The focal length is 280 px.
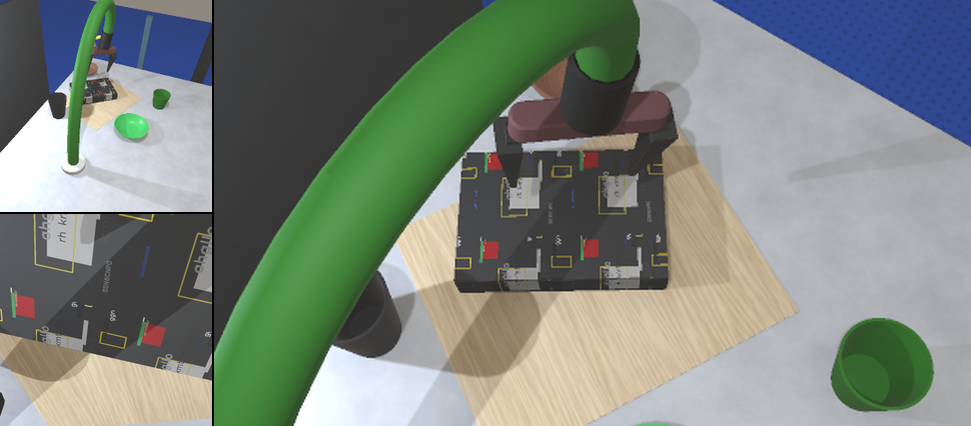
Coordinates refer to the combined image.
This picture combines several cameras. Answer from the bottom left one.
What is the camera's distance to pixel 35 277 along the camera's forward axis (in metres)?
0.211

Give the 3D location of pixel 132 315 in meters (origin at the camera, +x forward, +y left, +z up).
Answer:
(0.211, -0.020, 0.004)

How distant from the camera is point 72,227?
0.184 meters

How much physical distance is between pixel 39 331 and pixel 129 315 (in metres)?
0.079

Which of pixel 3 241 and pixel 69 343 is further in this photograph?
pixel 69 343

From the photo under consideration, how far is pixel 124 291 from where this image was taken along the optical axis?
20.2 cm

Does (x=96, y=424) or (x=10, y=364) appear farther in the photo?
(x=96, y=424)

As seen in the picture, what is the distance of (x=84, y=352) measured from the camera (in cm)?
29.1

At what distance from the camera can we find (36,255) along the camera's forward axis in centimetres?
20.0

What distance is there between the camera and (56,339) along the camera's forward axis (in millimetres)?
240

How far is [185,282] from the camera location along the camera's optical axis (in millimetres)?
188

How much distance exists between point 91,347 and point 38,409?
166mm

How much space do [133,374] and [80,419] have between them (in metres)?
0.108

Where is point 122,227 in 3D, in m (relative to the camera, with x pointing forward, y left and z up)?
(0.177, -0.011, 0.058)

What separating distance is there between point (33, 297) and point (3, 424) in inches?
9.79

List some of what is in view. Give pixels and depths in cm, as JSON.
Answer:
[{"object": "book", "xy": [142, 283], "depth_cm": 19.5}]

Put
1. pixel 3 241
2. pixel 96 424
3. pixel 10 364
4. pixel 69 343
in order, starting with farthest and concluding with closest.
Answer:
pixel 96 424, pixel 10 364, pixel 69 343, pixel 3 241

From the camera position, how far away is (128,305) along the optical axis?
208mm
